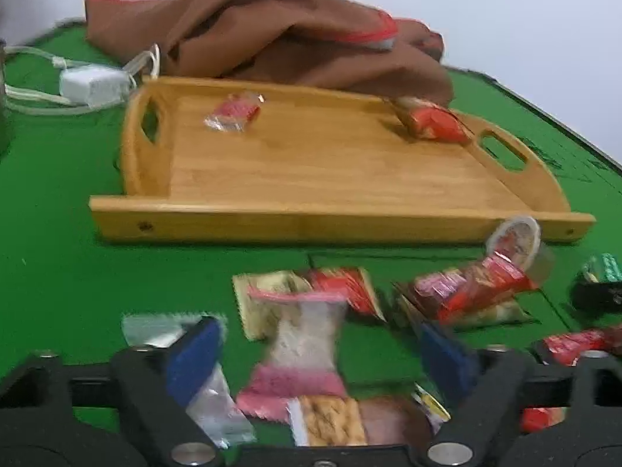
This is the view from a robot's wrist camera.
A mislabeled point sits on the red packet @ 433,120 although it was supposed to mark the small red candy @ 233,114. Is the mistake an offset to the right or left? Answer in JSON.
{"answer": "right"}
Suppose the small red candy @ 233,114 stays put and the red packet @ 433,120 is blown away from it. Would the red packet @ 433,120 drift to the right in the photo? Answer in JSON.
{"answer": "yes"}
